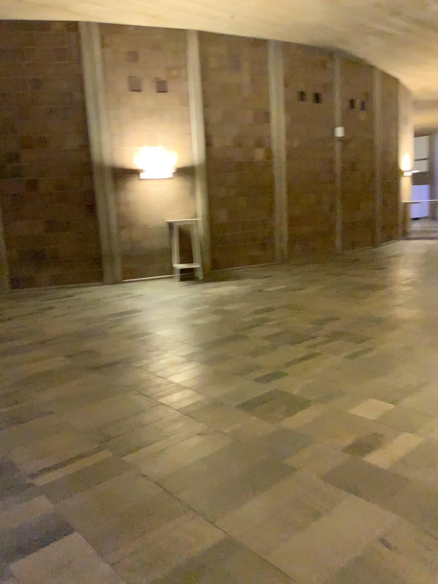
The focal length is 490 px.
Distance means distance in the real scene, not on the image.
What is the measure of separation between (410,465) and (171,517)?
1.24 meters

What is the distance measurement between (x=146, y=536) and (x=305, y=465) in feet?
2.98

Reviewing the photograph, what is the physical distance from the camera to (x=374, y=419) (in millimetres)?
3006

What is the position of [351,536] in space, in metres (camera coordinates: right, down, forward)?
(0.54, 1.02, 1.98)

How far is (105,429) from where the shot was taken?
3.08 metres

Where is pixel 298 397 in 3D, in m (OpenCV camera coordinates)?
(0.57, 0.79, 3.42)

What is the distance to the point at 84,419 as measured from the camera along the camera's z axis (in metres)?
3.23

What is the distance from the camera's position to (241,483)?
7.87 ft

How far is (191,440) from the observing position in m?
2.88

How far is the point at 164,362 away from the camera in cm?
432

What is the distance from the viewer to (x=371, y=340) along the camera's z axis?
4664 millimetres

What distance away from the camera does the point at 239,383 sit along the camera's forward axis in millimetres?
3746

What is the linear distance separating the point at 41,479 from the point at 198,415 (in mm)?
1055

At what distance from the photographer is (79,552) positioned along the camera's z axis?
199 cm

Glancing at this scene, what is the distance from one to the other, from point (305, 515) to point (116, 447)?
121cm

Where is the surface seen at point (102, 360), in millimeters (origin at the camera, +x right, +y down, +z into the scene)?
(-1067, 692, 4492)
